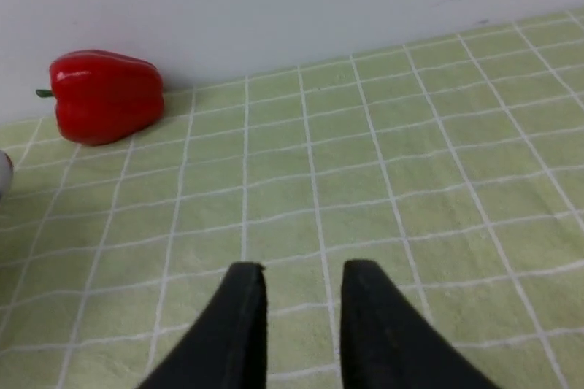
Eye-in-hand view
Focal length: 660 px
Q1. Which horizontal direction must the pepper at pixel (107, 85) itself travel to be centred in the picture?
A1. right

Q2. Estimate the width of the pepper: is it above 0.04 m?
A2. yes

